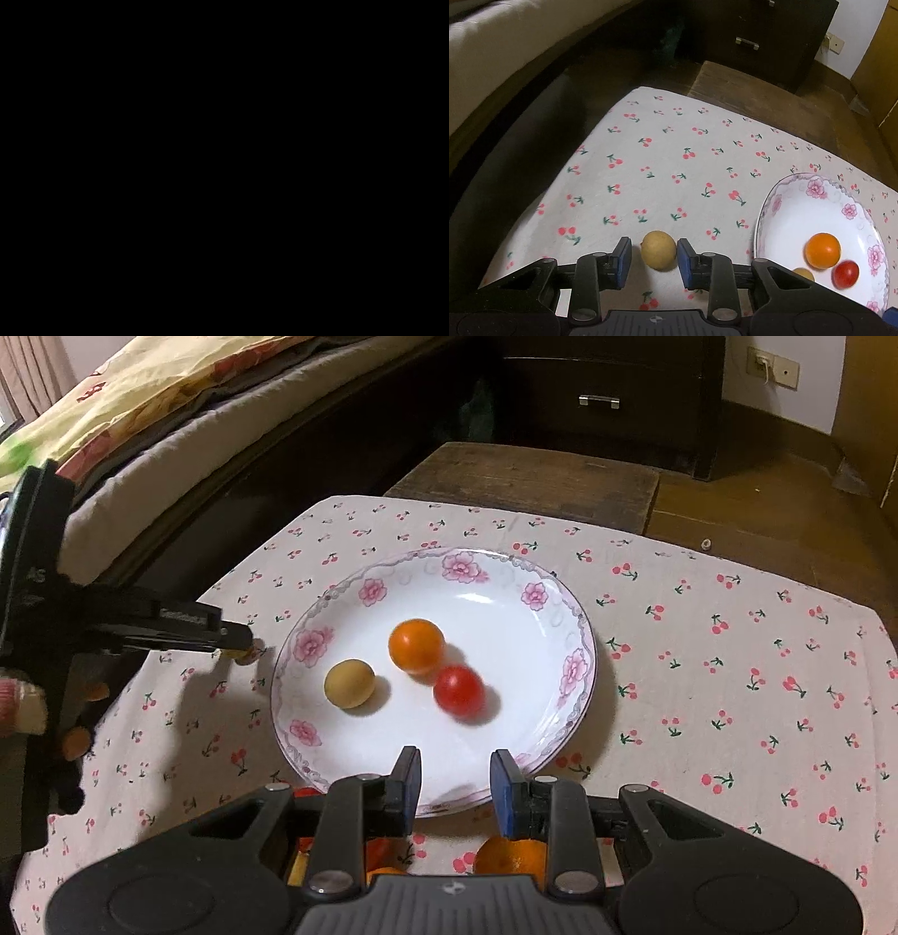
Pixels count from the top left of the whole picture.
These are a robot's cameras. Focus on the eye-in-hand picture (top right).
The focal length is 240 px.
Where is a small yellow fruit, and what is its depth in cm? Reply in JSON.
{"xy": [658, 254], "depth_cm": 14.7}
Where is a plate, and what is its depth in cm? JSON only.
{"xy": [816, 181], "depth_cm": 21.0}
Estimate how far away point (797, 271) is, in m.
0.161
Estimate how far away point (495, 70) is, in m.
0.132
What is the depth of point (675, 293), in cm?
16.5
